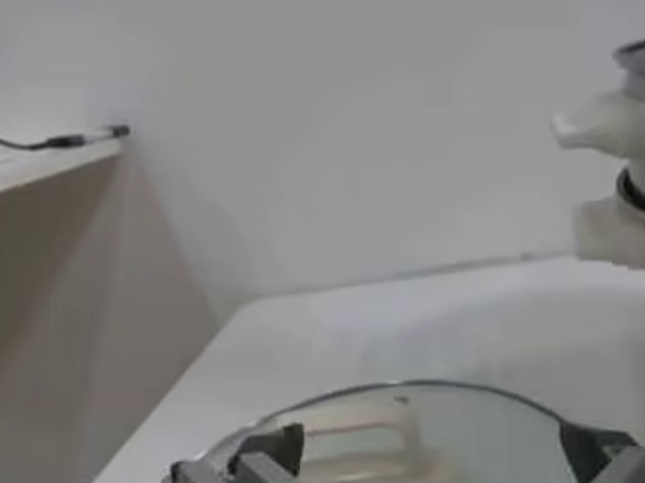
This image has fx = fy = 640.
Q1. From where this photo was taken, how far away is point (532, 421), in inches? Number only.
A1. 15.4

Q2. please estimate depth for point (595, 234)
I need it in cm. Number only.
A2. 32.7

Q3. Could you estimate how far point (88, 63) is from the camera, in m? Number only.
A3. 0.730

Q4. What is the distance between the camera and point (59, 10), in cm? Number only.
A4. 72.2

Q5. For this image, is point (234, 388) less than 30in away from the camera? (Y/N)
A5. Y

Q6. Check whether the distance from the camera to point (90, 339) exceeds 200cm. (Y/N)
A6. N

